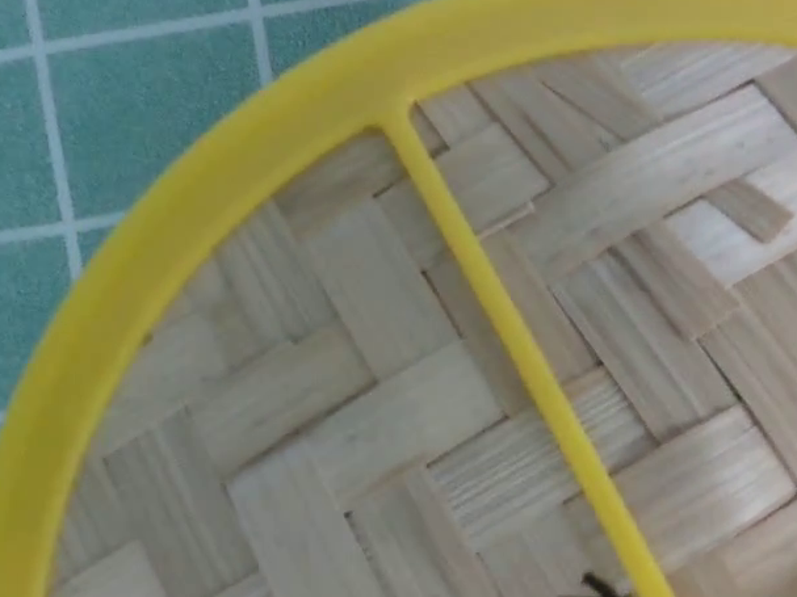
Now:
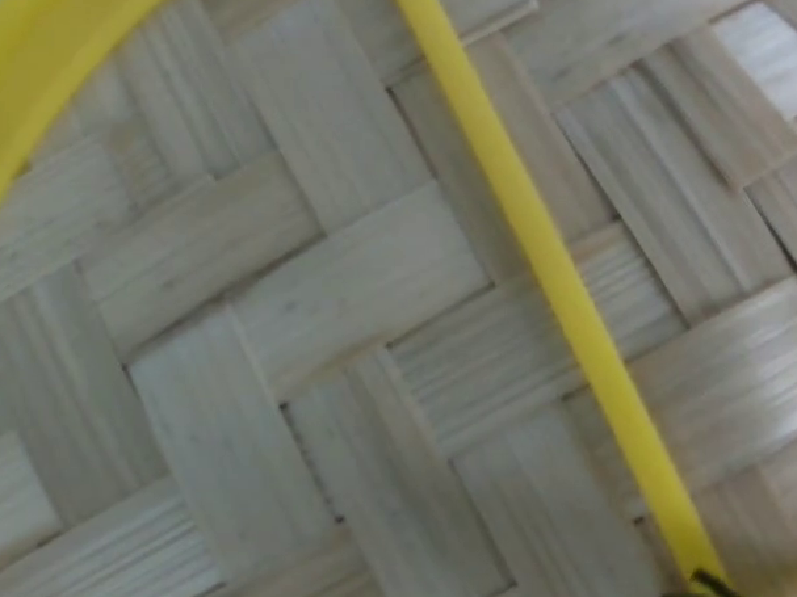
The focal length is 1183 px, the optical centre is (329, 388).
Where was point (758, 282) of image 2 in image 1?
[710, 410]
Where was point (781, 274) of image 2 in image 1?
[728, 403]
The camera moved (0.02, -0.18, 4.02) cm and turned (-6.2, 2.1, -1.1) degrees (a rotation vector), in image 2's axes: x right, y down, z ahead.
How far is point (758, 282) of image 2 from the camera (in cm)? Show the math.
In image 1: (710, 410)
Lens distortion: small
Corrected for the turn = (710, 410) rotated by (6.2, -2.1, 1.1) degrees = (665, 289)
Shift in x = 665 - 758 = -93 px
Pixels from centre = 665 - 329 = 336 px
Depth = (focal length * move right - pixels from centre * move ahead) / shift = (1183 * 0.02 - 336 * 4.02) / (-93) = (23.66 - 1350.72) / (-93) = -1327.06 / (-93) = 14.3 cm
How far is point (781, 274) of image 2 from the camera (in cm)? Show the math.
In image 1: (728, 403)
Lens distortion: small
Corrected for the turn = (728, 403) rotated by (6.2, -2.1, 1.1) degrees = (683, 282)
Shift in x = 683 - 781 = -98 px
Pixels from centre = 683 - 329 = 354 px
Depth = (focal length * move right - pixels from centre * move ahead) / shift = (1183 * 0.02 - 354 * 4.02) / (-98) = (23.66 - 1423.08) / (-98) = -1399.42 / (-98) = 14.3 cm
